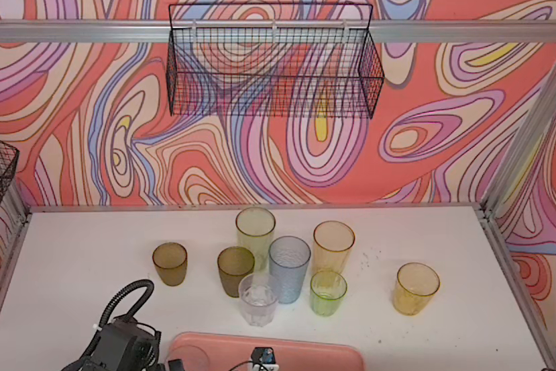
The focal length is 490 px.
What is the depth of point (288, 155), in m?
1.167
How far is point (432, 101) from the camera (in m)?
1.049
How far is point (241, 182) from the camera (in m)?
1.224
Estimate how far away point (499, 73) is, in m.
1.005
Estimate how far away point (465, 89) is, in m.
1.035
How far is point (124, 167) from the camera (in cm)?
117.8
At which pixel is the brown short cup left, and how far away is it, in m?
(170, 259), 1.037 m
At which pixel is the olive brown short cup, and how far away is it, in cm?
(235, 263), 104.8 cm
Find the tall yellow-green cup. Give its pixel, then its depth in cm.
(255, 225), 101.2 cm
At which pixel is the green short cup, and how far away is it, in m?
(326, 292), 1.063 m
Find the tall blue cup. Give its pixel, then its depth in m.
(290, 255), 1.025 m
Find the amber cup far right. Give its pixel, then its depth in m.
(416, 283), 0.993 m
